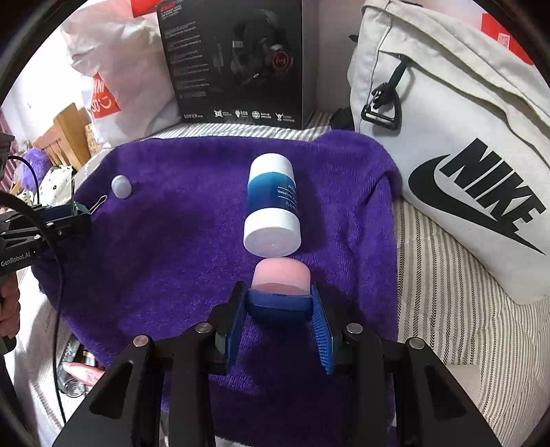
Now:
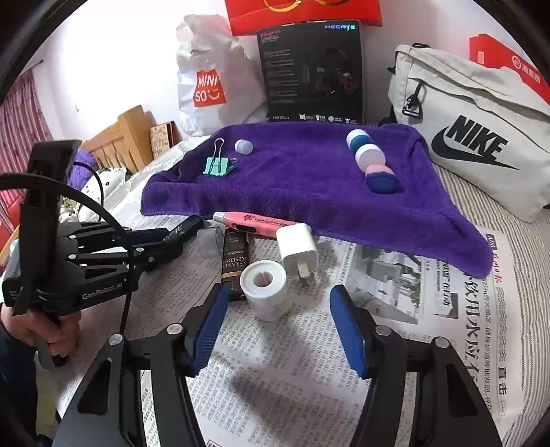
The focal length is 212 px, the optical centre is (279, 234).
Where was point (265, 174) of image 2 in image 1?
[125, 251]
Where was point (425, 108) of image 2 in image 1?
[407, 111]
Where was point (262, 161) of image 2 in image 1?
[132, 218]
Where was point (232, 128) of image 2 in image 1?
[120, 151]
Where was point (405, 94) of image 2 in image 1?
[372, 80]
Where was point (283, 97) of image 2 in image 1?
[191, 89]
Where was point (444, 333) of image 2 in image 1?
out of view
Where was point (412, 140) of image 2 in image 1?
[372, 175]
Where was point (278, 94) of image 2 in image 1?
[185, 86]
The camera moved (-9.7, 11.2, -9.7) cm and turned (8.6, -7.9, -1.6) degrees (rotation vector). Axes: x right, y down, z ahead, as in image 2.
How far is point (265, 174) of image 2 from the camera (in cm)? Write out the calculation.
Match in image 1: (125, 251)
Lens distortion: too large to triangulate
Depth: about 26.3 cm
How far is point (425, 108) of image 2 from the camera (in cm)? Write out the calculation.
Match in image 1: (407, 111)
Lens distortion: too large to triangulate
Depth: about 21.5 cm
